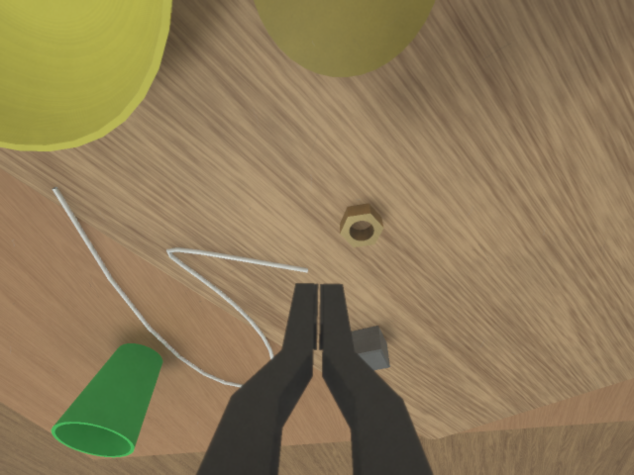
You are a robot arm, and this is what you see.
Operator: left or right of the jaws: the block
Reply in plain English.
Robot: Right.
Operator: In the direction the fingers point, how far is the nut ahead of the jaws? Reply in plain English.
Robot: That'd be 10.6 centimetres.
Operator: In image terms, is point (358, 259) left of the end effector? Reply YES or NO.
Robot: NO
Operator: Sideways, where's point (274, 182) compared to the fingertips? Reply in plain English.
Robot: From here, 3.1 centimetres left.
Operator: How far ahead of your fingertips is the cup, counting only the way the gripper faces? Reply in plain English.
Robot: 6.1 centimetres or so.
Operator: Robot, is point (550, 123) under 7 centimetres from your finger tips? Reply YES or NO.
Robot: NO
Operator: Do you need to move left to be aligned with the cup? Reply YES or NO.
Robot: YES
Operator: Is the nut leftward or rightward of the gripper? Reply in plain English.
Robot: The nut? right.
